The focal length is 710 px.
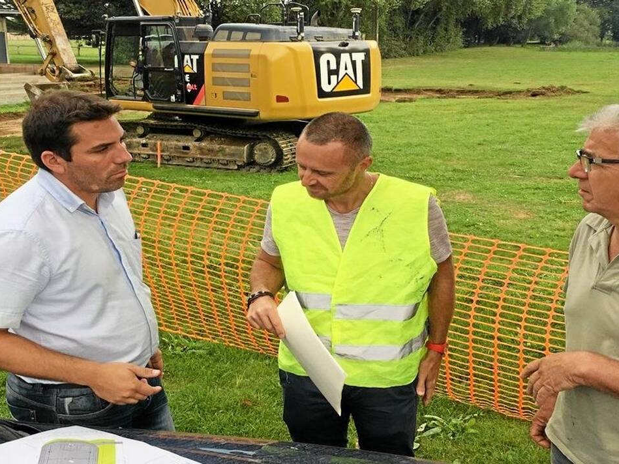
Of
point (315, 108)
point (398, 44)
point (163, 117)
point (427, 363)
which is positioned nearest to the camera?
point (427, 363)

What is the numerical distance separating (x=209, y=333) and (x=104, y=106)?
3.12 metres

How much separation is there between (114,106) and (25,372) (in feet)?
3.23

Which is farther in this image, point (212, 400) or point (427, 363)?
point (212, 400)

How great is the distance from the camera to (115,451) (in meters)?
2.20

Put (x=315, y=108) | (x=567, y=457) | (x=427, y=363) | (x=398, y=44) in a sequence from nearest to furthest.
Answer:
(x=567, y=457), (x=427, y=363), (x=315, y=108), (x=398, y=44)

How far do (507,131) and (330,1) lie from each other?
23642 millimetres

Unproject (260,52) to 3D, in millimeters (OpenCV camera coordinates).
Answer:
(-737, -2716, 10831)

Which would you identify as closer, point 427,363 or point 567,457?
point 567,457

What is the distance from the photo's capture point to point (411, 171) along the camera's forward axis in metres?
12.0

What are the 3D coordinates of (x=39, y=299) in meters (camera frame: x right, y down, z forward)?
(-0.90, 0.23, 2.43)

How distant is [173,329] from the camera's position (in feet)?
18.1

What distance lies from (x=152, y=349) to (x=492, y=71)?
122 feet

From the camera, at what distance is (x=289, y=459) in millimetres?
2279

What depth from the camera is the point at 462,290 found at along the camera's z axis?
583cm

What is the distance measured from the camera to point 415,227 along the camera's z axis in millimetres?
2696

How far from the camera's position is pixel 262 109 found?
36.4ft

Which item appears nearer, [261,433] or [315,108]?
[261,433]

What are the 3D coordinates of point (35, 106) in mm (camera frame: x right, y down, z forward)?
(-949, -435, 2513)

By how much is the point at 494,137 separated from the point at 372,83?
4.68m

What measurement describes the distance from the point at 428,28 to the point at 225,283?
50.9 metres

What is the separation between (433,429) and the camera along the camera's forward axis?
4.11 metres

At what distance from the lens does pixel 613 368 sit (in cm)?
201
